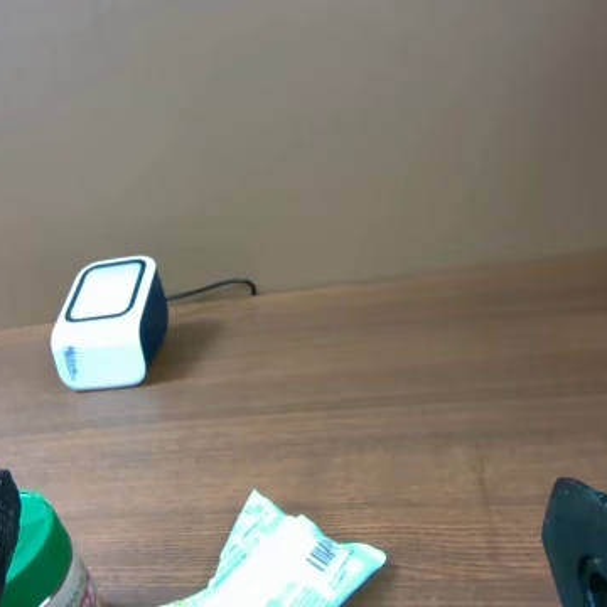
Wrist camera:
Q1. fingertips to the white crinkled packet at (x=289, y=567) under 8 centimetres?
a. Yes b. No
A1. b

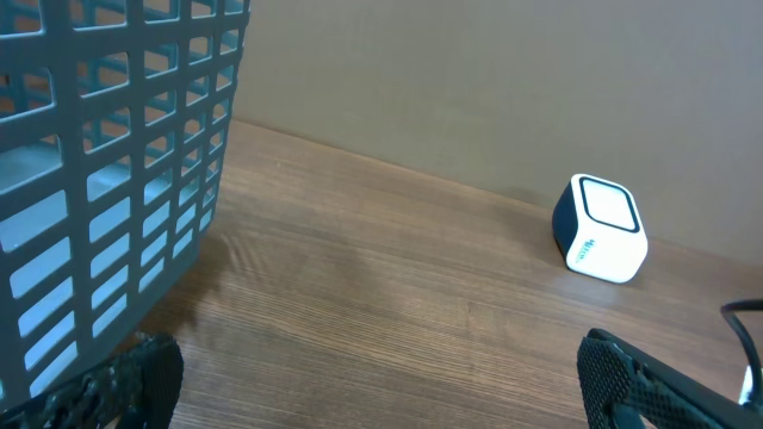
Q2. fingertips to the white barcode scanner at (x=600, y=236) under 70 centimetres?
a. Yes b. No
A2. a

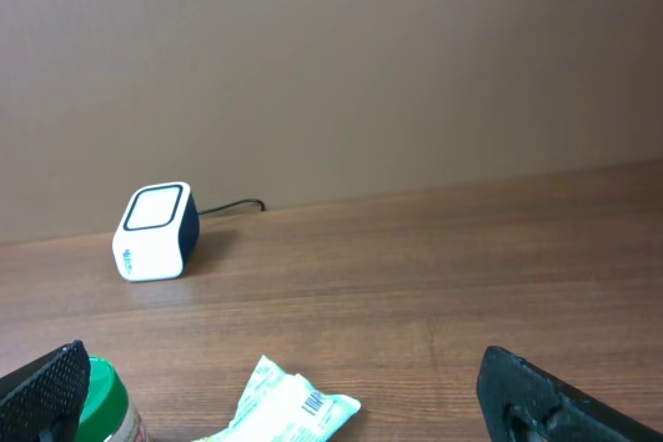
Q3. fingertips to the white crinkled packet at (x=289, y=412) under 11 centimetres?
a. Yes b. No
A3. b

